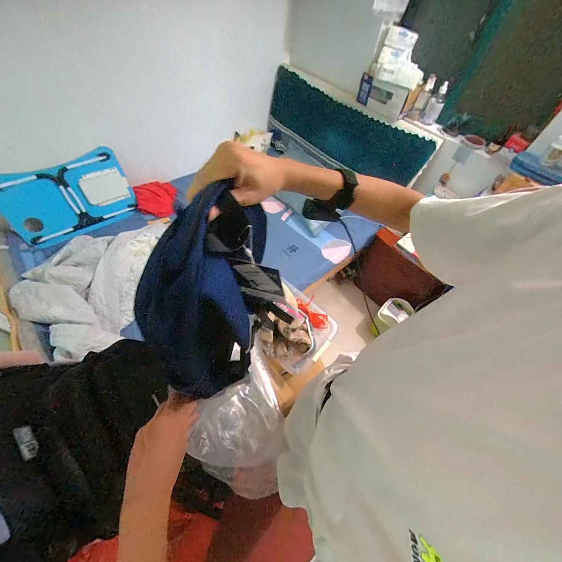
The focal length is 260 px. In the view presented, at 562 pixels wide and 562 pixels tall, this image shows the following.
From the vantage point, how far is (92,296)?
1.143 m

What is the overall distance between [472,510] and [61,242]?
1908 mm

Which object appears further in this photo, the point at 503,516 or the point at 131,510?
the point at 131,510

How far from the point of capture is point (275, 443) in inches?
23.13

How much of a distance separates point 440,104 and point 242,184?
1.508m

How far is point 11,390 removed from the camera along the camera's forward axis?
0.441 m

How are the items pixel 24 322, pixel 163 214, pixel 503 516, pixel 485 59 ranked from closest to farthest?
pixel 503 516, pixel 24 322, pixel 485 59, pixel 163 214

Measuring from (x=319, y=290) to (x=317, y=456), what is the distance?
1.598 metres

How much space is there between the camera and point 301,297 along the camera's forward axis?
0.928 metres

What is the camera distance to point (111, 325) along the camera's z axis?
1135mm

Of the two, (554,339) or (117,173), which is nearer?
(554,339)

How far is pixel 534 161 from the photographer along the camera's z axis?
1083mm

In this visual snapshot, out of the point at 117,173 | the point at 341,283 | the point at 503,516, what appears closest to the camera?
the point at 503,516

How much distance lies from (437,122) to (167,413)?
68.68 inches

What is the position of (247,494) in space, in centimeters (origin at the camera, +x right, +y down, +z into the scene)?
(-7.8, 49.9, 59.7)

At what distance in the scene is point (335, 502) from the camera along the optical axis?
0.292 m

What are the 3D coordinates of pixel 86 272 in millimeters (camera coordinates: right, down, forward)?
(-886, -38, 1160)

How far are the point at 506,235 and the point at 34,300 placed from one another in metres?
1.447

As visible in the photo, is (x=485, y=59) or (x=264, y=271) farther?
(x=485, y=59)

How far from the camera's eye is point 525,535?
13.4 cm

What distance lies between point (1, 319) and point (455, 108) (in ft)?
7.188

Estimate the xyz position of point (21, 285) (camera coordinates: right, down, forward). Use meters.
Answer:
(-1.039, 0.019, 1.019)

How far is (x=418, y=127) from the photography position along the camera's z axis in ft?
4.479
